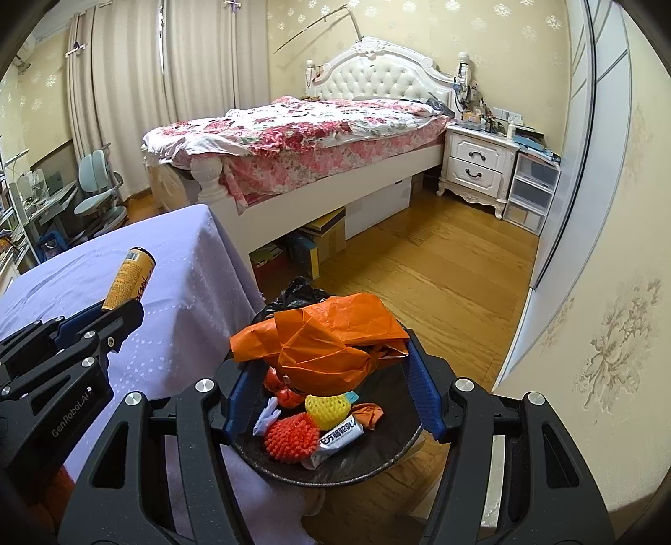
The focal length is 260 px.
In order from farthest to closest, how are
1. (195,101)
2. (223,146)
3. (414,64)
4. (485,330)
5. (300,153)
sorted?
(195,101) > (414,64) > (485,330) > (300,153) > (223,146)

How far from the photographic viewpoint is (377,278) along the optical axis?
1121 millimetres

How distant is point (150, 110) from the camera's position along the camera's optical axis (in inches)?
70.29

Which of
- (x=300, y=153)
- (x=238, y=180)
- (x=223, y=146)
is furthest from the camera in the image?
(x=300, y=153)

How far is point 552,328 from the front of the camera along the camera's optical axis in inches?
14.74

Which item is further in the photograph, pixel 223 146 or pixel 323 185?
pixel 323 185

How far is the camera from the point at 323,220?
1.086 meters

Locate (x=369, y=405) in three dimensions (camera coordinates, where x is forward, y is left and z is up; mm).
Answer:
(320, -44, -184)

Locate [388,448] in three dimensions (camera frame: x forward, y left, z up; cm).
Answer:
(23.2, -5.6, -19.6)

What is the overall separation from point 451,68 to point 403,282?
1.870 meters

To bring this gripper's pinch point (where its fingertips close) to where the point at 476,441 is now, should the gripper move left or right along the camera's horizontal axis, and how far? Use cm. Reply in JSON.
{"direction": "right", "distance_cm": 3.4}

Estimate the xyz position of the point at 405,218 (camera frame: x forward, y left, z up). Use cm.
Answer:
(153.1, -42.3, 32.2)

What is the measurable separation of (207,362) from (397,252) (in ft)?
3.699

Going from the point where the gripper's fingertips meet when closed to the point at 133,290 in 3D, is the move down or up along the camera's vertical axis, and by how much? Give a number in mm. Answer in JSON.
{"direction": "up", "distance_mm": 24}

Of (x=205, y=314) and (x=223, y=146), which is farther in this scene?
(x=223, y=146)

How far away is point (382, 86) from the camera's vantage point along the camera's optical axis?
1924mm

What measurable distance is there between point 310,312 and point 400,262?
1.153m

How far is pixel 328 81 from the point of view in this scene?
2.281m

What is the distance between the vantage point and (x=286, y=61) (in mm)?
2535

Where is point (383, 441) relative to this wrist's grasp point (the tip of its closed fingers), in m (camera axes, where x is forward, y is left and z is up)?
(0.125, -0.054, -0.165)

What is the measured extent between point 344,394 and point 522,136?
1975 mm

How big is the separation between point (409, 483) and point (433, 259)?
994 mm

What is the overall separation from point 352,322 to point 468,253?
135.3cm

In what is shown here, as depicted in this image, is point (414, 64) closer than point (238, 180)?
No

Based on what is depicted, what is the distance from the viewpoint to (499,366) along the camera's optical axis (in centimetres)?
74.3

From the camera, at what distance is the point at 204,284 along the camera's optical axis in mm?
294

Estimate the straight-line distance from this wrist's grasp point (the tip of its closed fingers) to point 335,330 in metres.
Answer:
0.041
